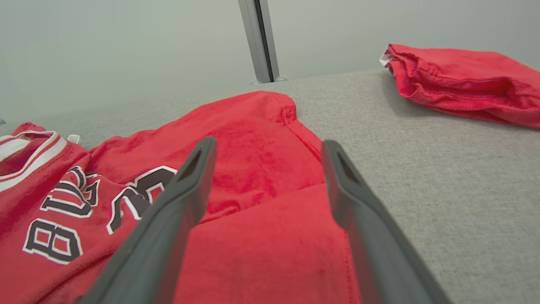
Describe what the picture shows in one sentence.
A gripper's two grey fingers point toward a red garment with white lettering spread on a grey surface, with another piece of red fabric folded at the upper right.
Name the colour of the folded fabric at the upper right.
Red
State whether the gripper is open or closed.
Open
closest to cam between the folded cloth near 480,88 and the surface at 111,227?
the surface at 111,227
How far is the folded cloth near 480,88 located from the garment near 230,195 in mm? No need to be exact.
241 mm
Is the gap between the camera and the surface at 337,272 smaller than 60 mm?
no
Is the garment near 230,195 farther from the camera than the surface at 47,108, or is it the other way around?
the surface at 47,108
